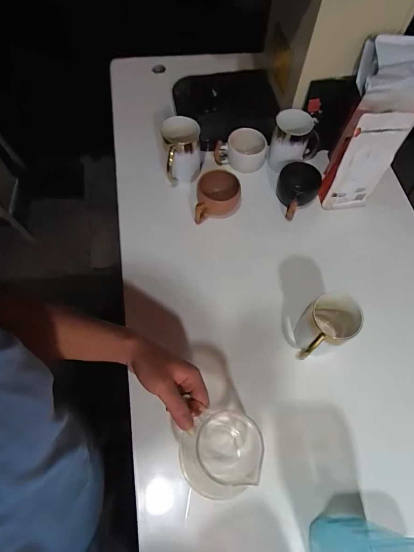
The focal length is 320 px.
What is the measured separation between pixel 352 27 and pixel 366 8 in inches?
1.09

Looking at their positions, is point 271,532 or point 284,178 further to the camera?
point 284,178

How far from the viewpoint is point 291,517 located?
42.3cm

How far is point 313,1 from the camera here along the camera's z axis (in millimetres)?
547

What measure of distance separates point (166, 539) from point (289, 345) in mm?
333

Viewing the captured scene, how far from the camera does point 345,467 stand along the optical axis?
17.10 inches

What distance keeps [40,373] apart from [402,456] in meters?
0.545

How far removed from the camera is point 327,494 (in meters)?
0.428

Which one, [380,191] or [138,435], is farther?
[380,191]

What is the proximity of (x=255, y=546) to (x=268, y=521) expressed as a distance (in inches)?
1.34

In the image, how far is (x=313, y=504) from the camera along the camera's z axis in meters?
0.425

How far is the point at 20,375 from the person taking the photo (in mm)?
264

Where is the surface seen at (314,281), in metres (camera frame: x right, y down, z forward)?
(0.207, 0.012, 0.613)

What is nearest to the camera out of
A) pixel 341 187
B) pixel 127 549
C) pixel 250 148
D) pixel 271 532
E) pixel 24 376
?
pixel 24 376

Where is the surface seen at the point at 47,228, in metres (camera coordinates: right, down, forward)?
(-0.867, -0.256, 1.803)

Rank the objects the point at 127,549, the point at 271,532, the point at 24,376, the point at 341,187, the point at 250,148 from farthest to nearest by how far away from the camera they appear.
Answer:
the point at 250,148 > the point at 341,187 > the point at 127,549 > the point at 271,532 > the point at 24,376

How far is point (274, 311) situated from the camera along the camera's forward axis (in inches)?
22.35

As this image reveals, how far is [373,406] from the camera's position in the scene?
0.530 metres

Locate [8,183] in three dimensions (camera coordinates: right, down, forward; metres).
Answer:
(-0.895, -0.414, 1.506)

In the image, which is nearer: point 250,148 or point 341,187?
point 341,187

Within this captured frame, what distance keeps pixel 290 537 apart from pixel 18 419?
1.275ft

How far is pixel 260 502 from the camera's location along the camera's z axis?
435 mm

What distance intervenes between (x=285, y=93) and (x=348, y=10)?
20.1cm
